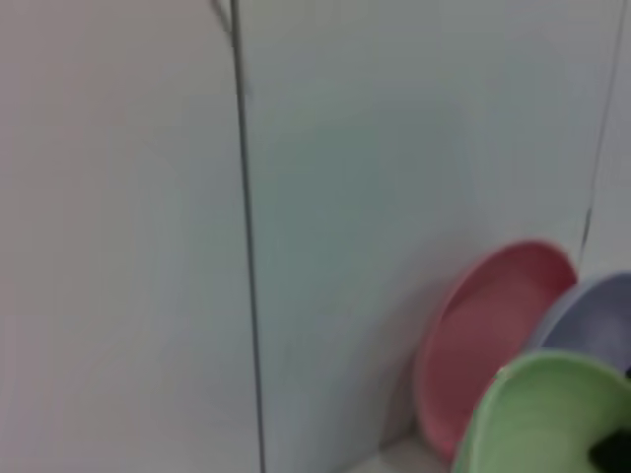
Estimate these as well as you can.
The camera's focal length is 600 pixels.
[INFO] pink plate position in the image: column 493, row 335
